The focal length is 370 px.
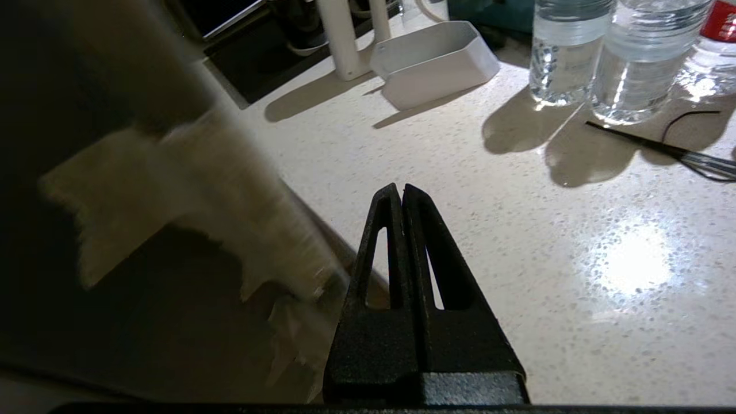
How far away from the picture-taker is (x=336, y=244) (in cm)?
38.4

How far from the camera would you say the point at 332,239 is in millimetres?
390

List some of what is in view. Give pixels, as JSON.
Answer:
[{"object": "speckled countertop", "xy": [517, 241]}, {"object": "white container", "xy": [434, 60]}, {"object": "countertop stand water bottles", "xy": [566, 48]}, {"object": "black cable", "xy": [661, 146]}]
